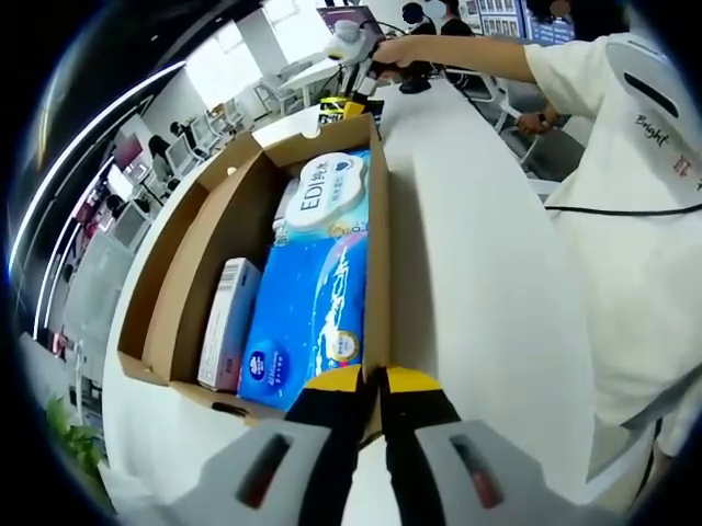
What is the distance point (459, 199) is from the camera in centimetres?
24.3

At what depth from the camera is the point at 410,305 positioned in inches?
7.72

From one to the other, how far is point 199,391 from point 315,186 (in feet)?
0.673

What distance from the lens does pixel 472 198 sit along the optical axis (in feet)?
0.784

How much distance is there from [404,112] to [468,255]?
0.379 m

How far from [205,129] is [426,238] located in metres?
3.571

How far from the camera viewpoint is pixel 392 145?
1.114 ft

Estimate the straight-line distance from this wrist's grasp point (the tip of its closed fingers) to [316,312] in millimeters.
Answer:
43

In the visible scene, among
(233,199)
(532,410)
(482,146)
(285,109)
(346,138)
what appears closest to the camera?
(532,410)

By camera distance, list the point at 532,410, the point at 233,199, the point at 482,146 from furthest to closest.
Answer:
the point at 482,146, the point at 233,199, the point at 532,410

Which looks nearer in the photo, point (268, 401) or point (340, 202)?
point (268, 401)

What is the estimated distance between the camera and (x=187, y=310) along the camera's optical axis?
0.472 feet

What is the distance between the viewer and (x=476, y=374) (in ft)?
0.492

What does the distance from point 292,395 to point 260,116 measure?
4.685 metres

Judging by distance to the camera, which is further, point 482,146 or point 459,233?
point 482,146

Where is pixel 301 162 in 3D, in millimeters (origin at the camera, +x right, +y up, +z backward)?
(-89, 138, -275)

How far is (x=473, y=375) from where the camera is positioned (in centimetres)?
15.0

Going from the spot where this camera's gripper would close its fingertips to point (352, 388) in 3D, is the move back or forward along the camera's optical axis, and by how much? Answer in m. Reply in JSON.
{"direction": "back", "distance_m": 0.036}

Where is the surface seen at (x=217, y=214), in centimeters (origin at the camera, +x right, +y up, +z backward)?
(-15.9, 5.6, -20.3)

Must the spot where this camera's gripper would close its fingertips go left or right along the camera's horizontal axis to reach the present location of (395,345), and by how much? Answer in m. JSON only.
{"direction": "right", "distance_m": 0.025}

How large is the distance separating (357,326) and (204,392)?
0.122 m

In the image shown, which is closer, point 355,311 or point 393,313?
point 355,311

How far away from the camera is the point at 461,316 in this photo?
178 millimetres

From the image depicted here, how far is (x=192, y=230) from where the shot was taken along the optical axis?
0.248m

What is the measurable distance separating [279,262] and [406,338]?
4.81 inches

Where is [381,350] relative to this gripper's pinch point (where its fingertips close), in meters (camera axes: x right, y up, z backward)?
(0.010, 0.001, -0.006)

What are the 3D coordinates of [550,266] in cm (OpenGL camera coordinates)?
(17.5, 0.0, -17.2)
